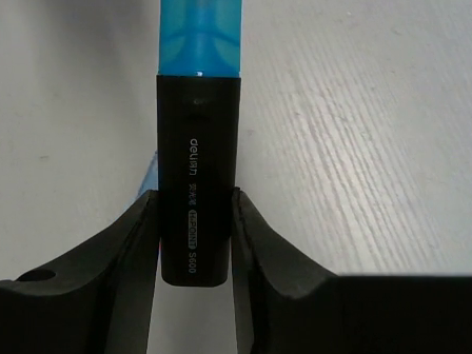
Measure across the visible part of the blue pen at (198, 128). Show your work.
Physical size ~ 2.6 cm
Edges: (158, 127), (237, 129)
Apparent size = sqrt((237 - 158)**2 + (129 - 127)**2) = 79 px
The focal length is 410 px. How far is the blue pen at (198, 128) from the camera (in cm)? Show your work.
Depth = focal length * physical size / apparent size = 410 * 2.6 / 79 = 13.5 cm
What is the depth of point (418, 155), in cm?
25.9
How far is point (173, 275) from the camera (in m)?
0.144
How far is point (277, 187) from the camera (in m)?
0.273
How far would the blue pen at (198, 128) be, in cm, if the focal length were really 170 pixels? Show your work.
Depth = focal length * physical size / apparent size = 170 * 2.6 / 79 = 5.6 cm
